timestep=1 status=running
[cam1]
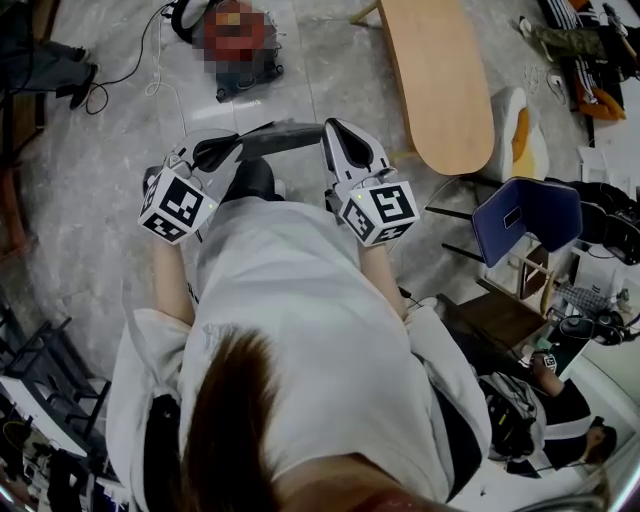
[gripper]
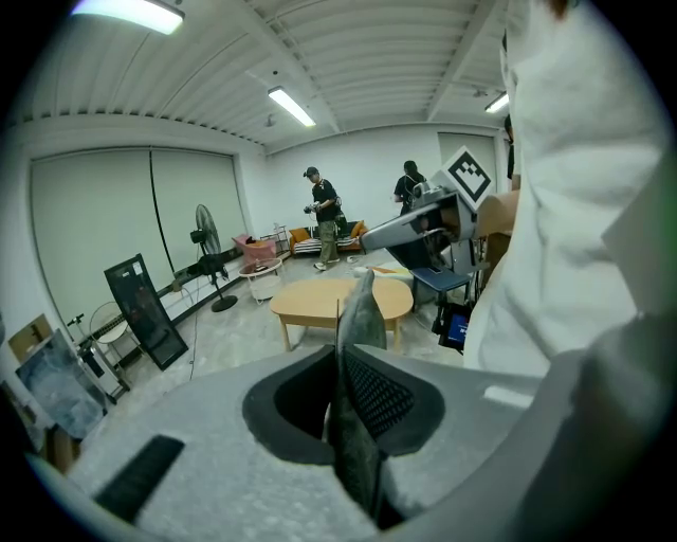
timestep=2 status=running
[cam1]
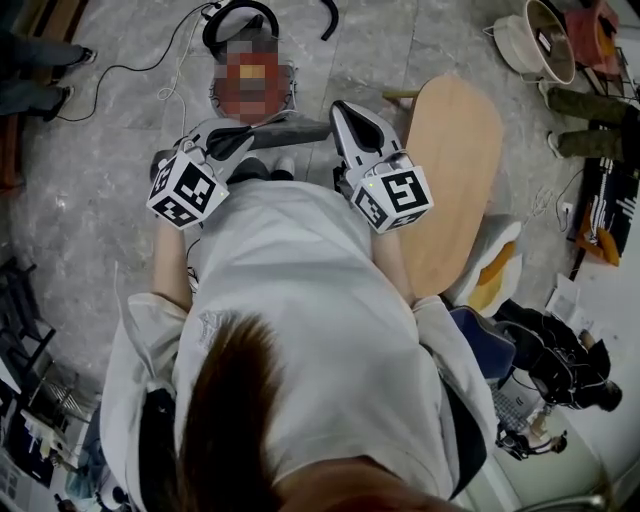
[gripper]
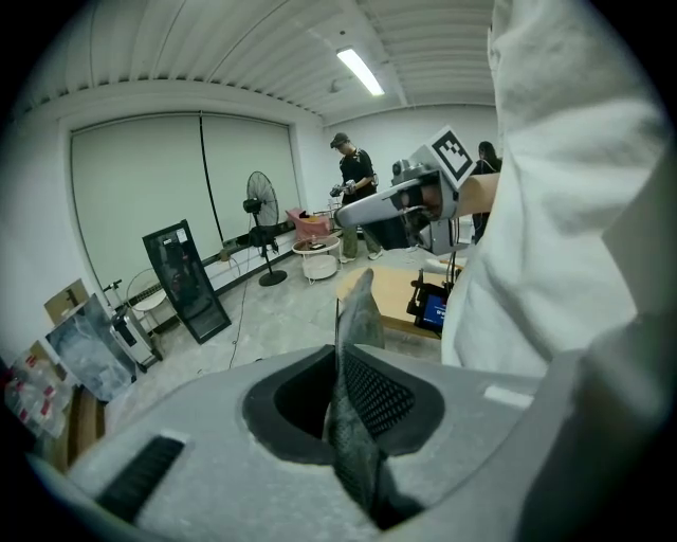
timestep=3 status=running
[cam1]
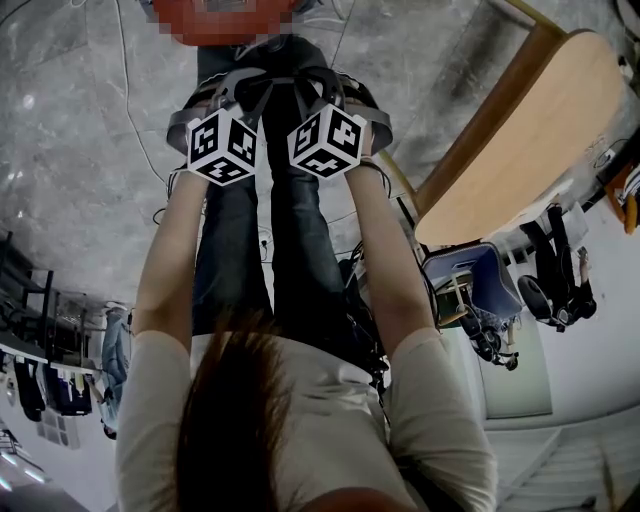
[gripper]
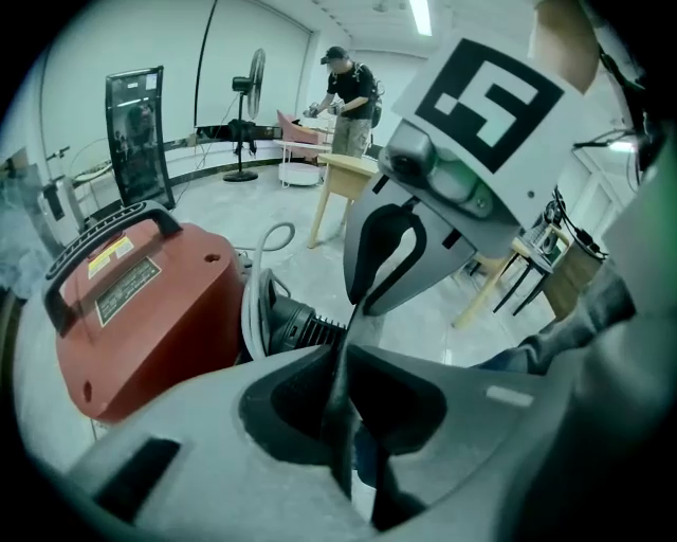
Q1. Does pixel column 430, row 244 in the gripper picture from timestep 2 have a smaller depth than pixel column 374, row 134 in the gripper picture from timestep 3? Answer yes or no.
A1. Yes.

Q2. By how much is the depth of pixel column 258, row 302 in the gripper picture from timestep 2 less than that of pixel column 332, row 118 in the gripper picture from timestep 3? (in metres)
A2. 0.86

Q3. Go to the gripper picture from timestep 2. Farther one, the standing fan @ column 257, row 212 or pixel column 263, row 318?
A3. standing fan @ column 257, row 212

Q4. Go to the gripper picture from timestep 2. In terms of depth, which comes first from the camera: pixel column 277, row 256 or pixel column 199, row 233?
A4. pixel column 199, row 233

